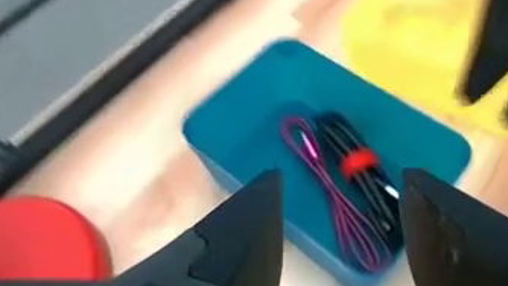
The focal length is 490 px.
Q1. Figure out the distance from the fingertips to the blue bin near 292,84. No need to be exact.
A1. It measures 13 inches.

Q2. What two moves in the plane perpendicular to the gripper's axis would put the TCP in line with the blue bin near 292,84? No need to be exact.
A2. It's 1 inch to the left and 3 inches down in the gripper's frame.

